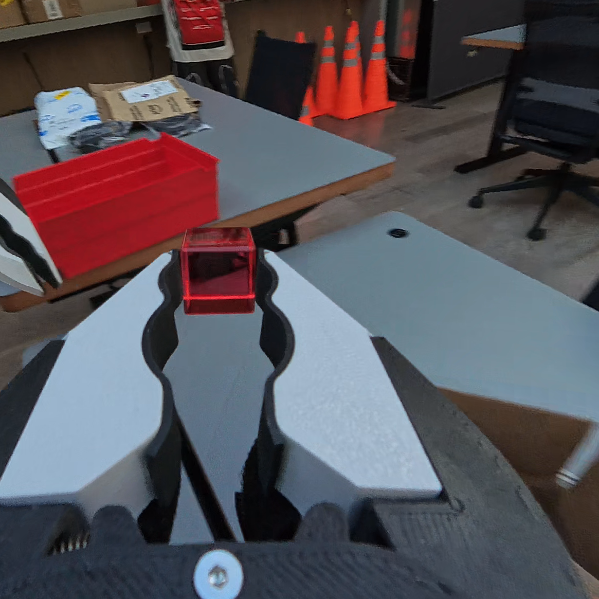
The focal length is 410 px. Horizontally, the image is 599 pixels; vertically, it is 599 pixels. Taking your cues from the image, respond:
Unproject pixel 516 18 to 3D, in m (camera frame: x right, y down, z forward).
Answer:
(1.931, -2.600, 4.196)

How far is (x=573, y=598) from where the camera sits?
2.35 inches

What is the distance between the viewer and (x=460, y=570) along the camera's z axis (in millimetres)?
60

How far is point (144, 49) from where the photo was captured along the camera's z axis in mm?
3036

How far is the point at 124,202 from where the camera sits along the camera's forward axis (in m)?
0.54

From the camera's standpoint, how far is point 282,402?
0.260 feet

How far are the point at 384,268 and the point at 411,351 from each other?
0.19 meters

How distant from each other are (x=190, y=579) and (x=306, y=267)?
0.71m

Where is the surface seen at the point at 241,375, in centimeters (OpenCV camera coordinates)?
(-8.4, 10.2, 56.0)

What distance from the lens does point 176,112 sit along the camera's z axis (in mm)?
1118

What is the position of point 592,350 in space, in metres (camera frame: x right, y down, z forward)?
(0.355, 0.063, 0.601)

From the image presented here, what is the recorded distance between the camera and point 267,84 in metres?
1.38

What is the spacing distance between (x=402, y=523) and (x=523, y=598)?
0.01 metres

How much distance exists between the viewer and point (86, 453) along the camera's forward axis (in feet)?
0.21

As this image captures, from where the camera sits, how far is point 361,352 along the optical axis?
0.09 meters
